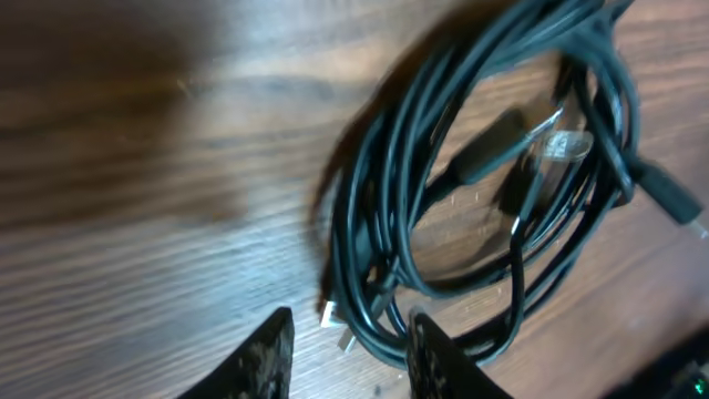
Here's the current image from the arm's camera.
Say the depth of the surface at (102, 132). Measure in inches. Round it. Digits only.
3
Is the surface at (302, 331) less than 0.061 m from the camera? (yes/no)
no
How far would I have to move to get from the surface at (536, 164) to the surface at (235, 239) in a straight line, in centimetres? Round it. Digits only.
12
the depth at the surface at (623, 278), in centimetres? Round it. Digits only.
26
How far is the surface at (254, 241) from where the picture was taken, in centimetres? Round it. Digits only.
12
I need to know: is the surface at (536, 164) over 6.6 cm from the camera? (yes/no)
yes
